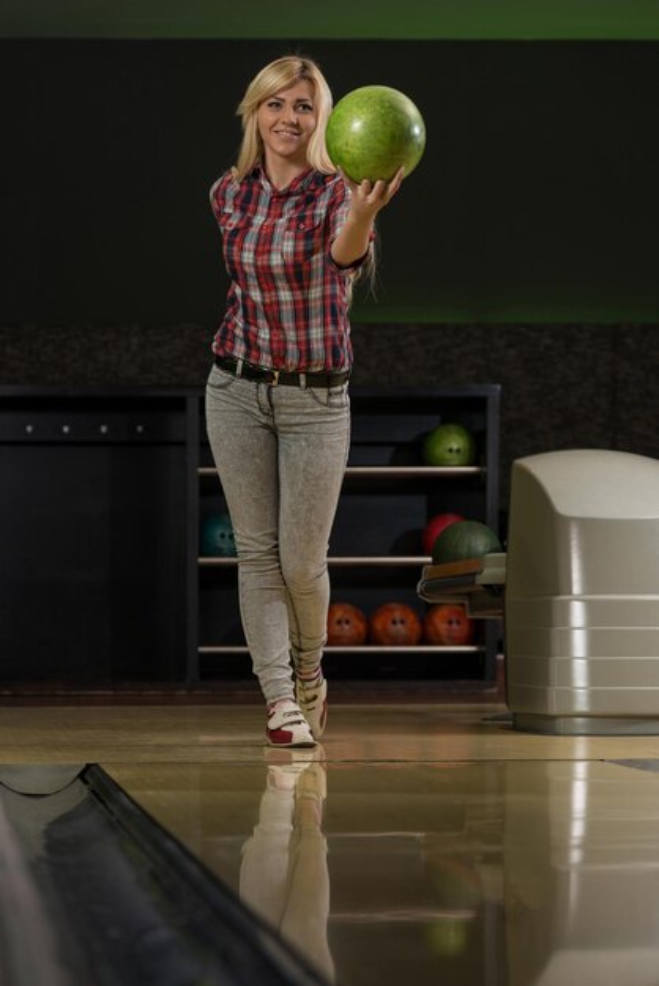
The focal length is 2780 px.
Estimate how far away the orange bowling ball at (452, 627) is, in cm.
1173.5
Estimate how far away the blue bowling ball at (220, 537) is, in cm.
1176.9
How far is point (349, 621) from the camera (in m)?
11.648
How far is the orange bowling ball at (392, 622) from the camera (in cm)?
1172.2
